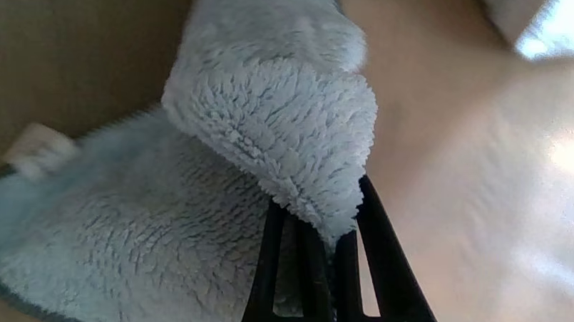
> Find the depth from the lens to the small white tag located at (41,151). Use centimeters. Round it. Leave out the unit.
19
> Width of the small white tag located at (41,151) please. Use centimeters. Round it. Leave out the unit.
2
